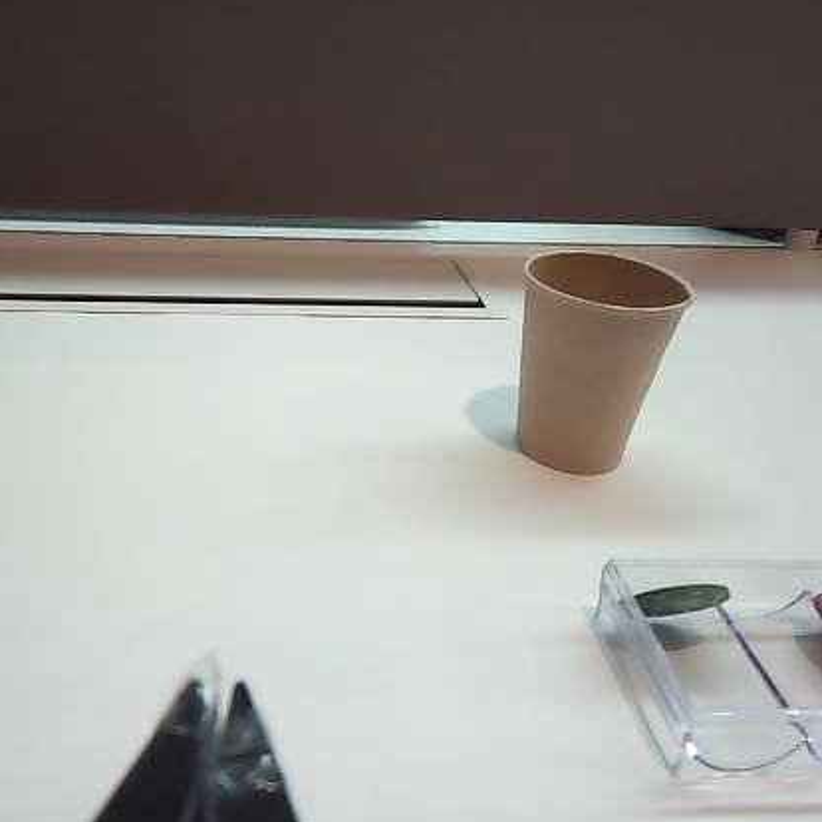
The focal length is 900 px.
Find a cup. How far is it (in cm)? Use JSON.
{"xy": [604, 314], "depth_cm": 38.3}
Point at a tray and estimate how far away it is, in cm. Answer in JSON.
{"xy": [745, 687], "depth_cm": 31.5}
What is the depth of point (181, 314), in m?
0.58
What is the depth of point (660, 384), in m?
0.53
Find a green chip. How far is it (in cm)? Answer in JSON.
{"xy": [684, 598], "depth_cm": 32.7}
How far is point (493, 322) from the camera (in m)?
0.60
